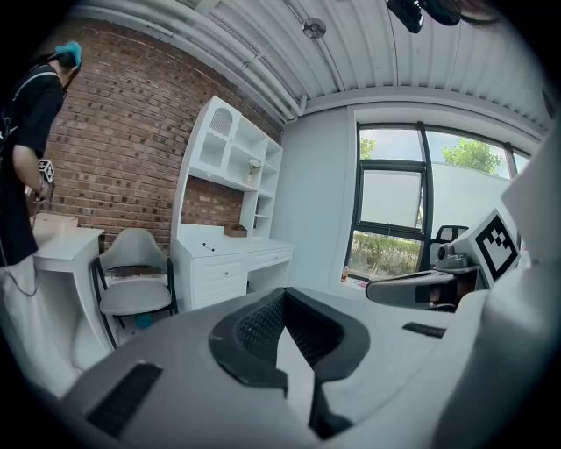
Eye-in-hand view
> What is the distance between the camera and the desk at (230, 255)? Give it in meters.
Looks like 0.770 meters.
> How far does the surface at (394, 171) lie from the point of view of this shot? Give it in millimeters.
Depth: 1328 millimeters.
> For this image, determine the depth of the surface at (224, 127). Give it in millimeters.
About 935 millimeters from the camera.
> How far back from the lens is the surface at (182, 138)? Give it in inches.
36.0 inches.
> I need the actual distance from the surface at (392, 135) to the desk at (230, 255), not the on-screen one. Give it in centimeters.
Roughly 235.7 centimeters in a straight line.
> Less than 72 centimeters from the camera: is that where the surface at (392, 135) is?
nope
